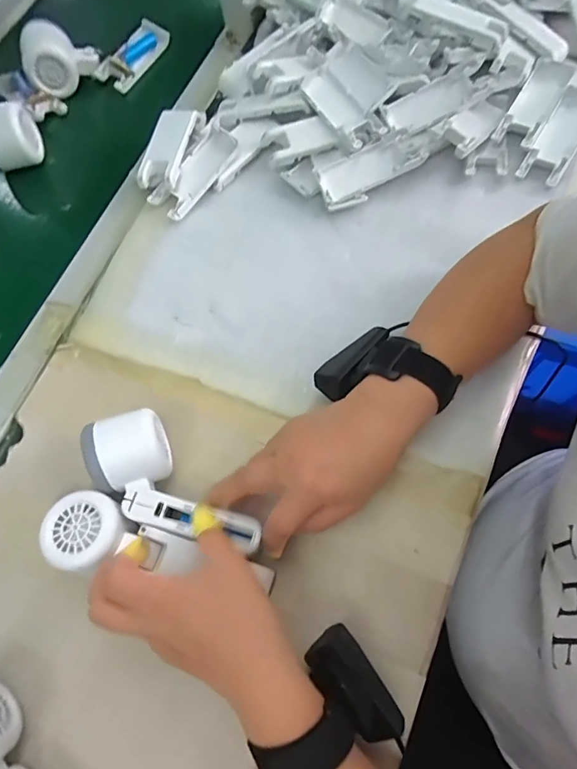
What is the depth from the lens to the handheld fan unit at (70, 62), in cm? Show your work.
Edge pixels: (19, 42), (169, 42)
True span across the line of sight ≈ 17.5 cm
Span in the image = 169 - 19 = 150 px
Focal length ≈ 450 px
Distance from the camera = focal length × true span / span in the image = 450 × 17.5 / 150 = 52.5 cm
